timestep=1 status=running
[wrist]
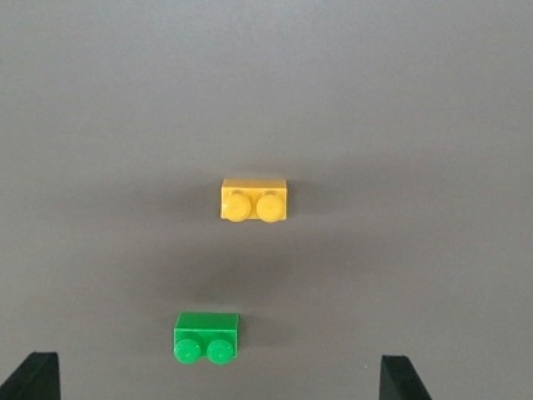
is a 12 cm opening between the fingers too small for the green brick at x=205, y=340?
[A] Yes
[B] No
B

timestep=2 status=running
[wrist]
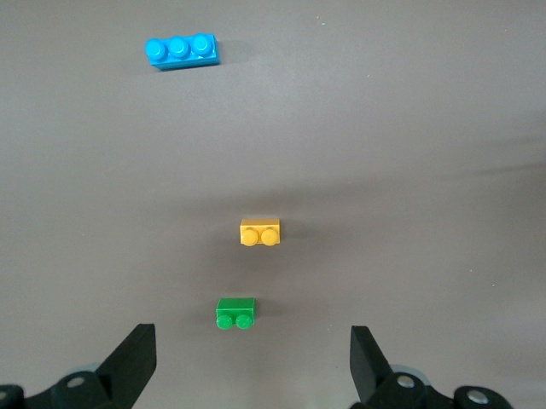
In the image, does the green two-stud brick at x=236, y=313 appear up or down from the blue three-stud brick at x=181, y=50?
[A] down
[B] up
A

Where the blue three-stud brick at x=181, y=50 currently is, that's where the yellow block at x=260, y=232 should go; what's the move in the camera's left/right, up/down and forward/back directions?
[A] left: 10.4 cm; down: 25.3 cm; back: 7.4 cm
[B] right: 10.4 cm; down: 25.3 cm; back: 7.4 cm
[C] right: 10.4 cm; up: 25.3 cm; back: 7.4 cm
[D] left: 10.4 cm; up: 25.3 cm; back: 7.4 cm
D

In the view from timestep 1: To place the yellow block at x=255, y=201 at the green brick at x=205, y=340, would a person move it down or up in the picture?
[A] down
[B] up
A

